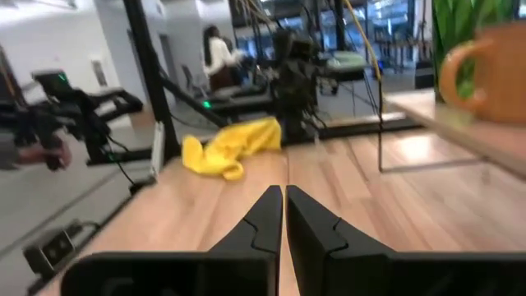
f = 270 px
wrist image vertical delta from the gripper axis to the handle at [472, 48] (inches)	up: 2.2
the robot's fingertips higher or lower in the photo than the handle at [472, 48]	lower
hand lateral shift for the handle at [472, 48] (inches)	right: 7.8
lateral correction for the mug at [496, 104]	right
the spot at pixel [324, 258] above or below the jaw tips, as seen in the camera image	below
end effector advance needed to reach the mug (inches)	6.8
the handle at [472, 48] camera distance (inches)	10.4
